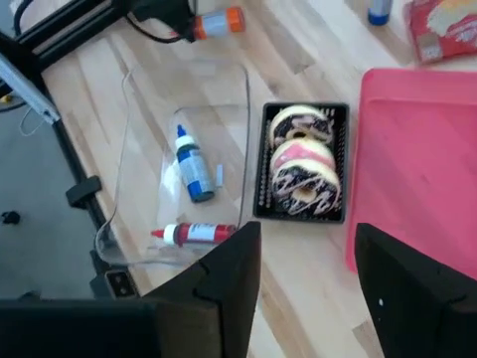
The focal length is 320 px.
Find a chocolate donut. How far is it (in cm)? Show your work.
Position in the image: (305, 183)
Edge pixels: (272, 187), (340, 187)
Size in the image = 340 - 272 = 68 px
Physical size ~ 8.0 cm
Distance from the camera = focal length * physical size / size in the image = 320 * 8.0 / 68 = 37.6 cm
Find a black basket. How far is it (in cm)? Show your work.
Position in the image: (336, 109)
Edge pixels: (258, 158), (347, 164)
Size in the image = sqrt((347 - 258)**2 + (164 - 158)**2) = 89 px
Physical size ~ 11.4 cm
Distance from the camera = focal length * physical size / size in the image = 320 * 11.4 / 89 = 41.0 cm
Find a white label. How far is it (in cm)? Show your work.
Position in the image: (202, 232)
Edge pixels: (189, 231), (215, 233)
Size in the image = sqrt((215 - 189)**2 + (233 - 231)**2) = 26 px
Physical size ~ 3.6 cm
Distance from the camera = focal length * physical size / size in the image = 320 * 3.6 / 26 = 44.3 cm
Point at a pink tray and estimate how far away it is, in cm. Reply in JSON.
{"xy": [440, 190], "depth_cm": 42.1}
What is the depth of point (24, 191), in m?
1.428
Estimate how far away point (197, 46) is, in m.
0.536
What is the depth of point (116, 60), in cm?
55.8
